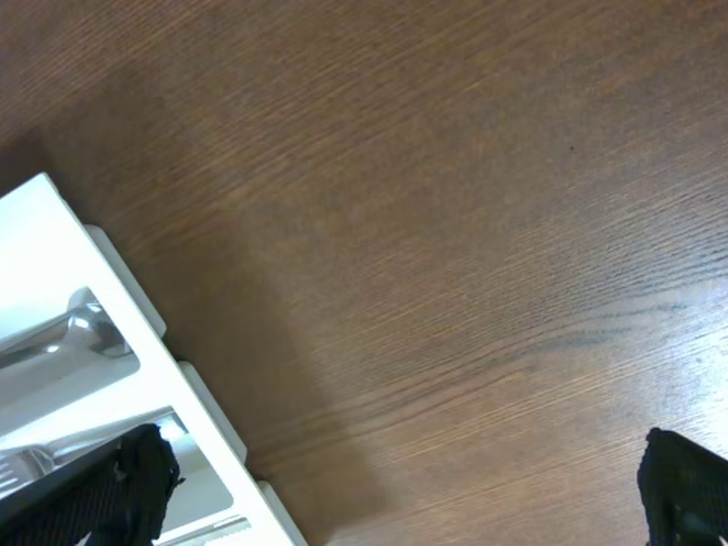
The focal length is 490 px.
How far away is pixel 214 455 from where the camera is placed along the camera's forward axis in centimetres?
33.1

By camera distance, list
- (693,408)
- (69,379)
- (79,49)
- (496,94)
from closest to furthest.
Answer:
(496,94)
(693,408)
(79,49)
(69,379)

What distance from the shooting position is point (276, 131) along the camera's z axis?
29.9cm

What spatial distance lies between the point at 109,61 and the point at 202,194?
0.096 meters

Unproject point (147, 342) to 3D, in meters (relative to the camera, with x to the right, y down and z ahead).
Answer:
(-0.132, 0.043, 0.315)

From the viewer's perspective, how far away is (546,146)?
267 mm

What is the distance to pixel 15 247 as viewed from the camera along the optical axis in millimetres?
327

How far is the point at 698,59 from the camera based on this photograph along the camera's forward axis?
0.782ft

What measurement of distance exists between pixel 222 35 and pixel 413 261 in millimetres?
173

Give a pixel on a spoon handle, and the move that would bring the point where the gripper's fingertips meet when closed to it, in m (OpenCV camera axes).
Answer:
(23, 354), offset (-0.256, 0.025, 0.284)

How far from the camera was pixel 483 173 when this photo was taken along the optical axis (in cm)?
27.9

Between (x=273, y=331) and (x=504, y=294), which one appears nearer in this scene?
(x=504, y=294)

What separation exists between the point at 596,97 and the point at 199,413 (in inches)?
11.92

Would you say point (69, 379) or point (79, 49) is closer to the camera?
point (79, 49)

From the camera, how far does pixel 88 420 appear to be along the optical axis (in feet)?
1.244

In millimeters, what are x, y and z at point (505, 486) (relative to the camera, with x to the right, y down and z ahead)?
(98, 147, 332)

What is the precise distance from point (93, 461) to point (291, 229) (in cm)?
24.3

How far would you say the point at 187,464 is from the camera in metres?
0.381
